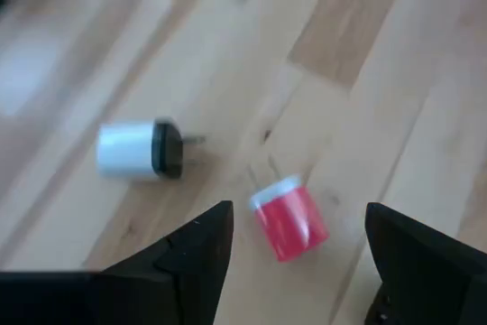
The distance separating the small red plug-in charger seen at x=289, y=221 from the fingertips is 2.8 cm.
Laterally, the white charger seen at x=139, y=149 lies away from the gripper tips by 7.7 cm to the left.
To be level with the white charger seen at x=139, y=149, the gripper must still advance 4.2 cm.
